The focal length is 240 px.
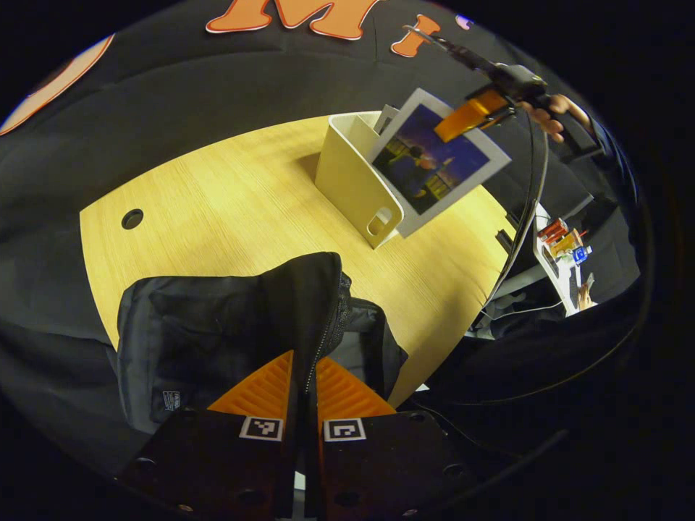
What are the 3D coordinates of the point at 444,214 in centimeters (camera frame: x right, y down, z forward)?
(29.2, -15.1, 63.2)

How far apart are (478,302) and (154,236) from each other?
2.521 ft

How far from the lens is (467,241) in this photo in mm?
616

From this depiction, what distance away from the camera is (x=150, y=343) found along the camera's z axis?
0.699 ft

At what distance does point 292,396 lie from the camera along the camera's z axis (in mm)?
87

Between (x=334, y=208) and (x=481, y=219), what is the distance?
1.761 feet

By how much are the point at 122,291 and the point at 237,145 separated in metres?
0.50

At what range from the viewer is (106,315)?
9.41 inches

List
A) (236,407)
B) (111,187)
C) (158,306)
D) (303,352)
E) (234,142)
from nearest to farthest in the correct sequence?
(236,407) → (303,352) → (158,306) → (111,187) → (234,142)

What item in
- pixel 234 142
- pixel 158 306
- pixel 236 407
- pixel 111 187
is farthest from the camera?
pixel 234 142

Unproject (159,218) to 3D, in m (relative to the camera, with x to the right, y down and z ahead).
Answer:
(-0.382, -0.104, 0.357)

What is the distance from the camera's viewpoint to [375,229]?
0.46 meters

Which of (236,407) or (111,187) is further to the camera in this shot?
(111,187)

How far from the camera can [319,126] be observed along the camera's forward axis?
25.41 inches

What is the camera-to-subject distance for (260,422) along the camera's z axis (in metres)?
0.06

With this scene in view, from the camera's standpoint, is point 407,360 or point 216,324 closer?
point 216,324

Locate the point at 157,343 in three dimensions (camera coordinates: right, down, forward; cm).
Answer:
(-25.7, 13.3, 22.1)

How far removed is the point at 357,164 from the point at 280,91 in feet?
1.18

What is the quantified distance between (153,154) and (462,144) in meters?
0.62

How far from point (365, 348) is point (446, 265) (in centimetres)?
31.7

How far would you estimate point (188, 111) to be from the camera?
30.9 cm

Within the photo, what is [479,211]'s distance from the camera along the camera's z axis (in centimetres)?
71.9
